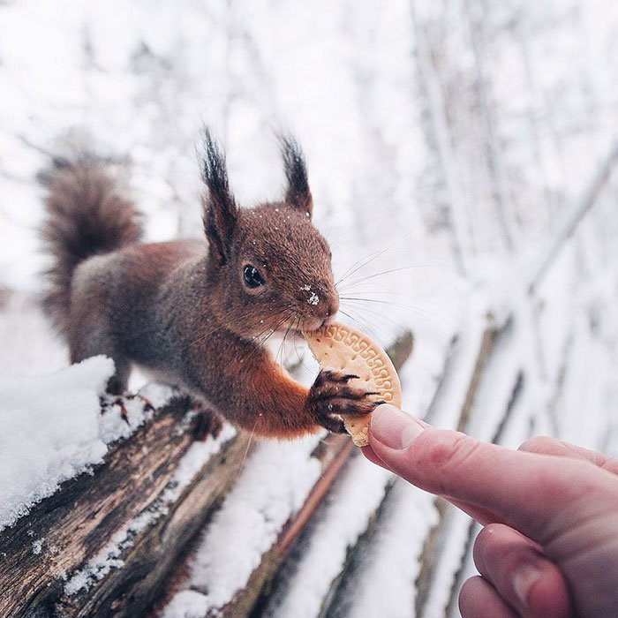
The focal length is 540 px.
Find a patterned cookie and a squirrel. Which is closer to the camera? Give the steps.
Patterned cookie: pixel (358, 364), depth ≈ 21.2 cm
Squirrel: pixel (198, 292), depth ≈ 26.9 cm
Compare the depths: 21.2 < 26.9
Closer to the camera: patterned cookie
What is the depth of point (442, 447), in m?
0.172
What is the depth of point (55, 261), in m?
0.338
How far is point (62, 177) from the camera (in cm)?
32.9
